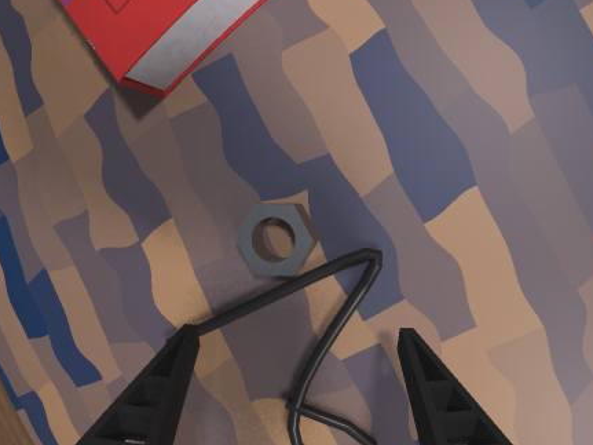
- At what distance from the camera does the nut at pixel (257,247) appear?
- The camera is 0.169 m from the nut at pixel (257,247).
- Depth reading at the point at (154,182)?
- It's about 0.187 m away.
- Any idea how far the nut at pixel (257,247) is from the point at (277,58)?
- roughly 0.074 m
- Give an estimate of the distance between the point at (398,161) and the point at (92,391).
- My estimate is 0.184 m.
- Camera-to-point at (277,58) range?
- 0.171 m, roughly.
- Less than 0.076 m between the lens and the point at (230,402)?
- Nope.
